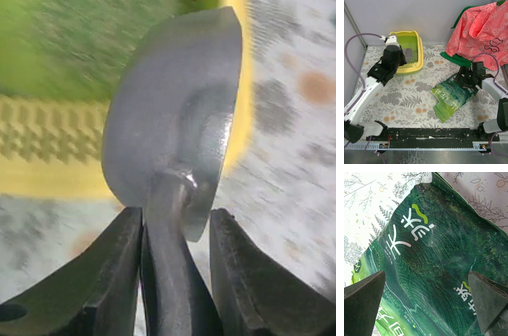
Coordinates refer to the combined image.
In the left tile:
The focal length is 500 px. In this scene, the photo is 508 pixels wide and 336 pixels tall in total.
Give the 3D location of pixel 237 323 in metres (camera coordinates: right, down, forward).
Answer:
(0.011, 0.025, 0.081)

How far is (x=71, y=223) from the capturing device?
0.443 m

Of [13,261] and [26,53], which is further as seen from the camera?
[26,53]

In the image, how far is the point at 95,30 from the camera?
488 millimetres

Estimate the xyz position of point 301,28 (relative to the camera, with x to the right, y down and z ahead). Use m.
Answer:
(0.149, -0.155, 0.543)

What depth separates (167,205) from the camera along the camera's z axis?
0.455 ft

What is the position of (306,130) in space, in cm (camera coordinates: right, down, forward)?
(14.4, -3.9, 51.0)

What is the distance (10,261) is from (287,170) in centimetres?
27.1

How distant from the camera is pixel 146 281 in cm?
12.3

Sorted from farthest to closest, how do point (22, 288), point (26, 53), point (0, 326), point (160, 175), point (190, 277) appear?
point (26, 53) > point (22, 288) > point (160, 175) > point (190, 277) > point (0, 326)

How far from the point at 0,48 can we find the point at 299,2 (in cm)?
32.6

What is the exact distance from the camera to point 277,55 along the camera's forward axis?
1.730ft

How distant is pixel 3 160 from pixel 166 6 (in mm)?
247

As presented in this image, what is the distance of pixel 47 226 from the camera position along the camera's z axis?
0.438 meters

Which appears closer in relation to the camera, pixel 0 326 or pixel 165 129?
pixel 0 326

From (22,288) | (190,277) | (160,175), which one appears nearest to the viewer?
(190,277)

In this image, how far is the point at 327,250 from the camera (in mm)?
480

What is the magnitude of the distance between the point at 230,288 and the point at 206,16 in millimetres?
118

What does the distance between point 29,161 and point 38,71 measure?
0.144m

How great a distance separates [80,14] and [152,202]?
39.3cm

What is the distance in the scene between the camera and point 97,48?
482 millimetres

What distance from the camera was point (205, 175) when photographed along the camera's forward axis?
15.1 centimetres
